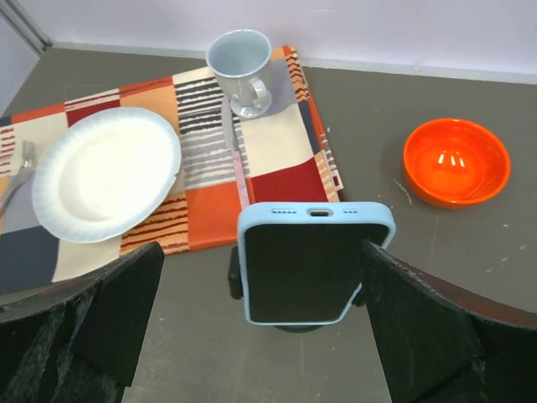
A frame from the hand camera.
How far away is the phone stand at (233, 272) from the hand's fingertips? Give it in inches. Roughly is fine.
2 inches

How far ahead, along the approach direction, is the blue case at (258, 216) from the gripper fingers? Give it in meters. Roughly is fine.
0.01 meters

